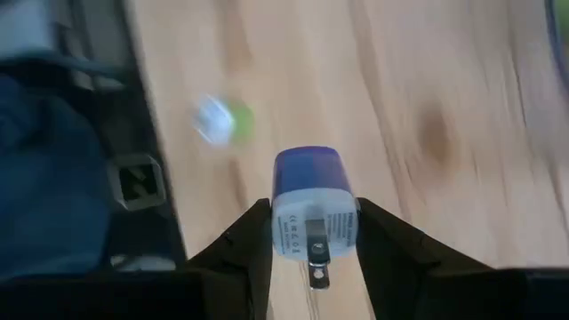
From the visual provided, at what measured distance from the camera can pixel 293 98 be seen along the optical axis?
0.219 meters

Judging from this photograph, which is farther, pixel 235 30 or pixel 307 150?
pixel 235 30

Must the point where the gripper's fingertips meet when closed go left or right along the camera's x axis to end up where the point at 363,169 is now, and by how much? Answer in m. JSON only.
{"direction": "right", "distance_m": 0.041}

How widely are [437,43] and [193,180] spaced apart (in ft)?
0.751

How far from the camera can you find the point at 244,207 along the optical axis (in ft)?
0.839

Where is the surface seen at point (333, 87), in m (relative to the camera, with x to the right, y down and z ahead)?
(0.031, -0.052, 0.204)

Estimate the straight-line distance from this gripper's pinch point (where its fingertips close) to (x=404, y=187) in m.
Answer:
0.105

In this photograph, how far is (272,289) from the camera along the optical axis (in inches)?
10.32

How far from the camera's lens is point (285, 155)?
119mm

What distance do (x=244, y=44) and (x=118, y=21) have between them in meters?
0.159

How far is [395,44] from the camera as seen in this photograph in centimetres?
18.2

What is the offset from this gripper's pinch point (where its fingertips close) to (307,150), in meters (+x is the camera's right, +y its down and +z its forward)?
(-0.003, -0.023, 0.008)

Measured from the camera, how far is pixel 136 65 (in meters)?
0.293

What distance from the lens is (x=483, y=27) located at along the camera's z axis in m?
0.159

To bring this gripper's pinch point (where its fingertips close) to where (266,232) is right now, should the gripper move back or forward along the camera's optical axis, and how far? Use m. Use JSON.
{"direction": "back", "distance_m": 0.027}

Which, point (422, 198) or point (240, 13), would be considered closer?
point (422, 198)

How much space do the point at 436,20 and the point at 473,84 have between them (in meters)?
0.044

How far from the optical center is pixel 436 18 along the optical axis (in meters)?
0.169

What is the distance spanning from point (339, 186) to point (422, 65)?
0.122m

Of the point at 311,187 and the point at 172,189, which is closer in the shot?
the point at 311,187

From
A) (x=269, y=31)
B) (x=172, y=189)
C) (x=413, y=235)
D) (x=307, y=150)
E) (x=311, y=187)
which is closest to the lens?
(x=413, y=235)

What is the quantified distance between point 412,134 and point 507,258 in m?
0.092

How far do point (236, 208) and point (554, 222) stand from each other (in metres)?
0.219

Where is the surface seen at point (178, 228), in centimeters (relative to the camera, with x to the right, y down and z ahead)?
(-11.5, 7.0, 29.8)

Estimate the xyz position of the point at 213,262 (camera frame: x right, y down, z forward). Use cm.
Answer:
(-1.6, 2.2, 6.1)

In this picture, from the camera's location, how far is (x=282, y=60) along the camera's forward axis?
8.63 inches

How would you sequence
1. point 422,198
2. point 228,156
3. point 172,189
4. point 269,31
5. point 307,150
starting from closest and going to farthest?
1. point 307,150
2. point 422,198
3. point 269,31
4. point 228,156
5. point 172,189
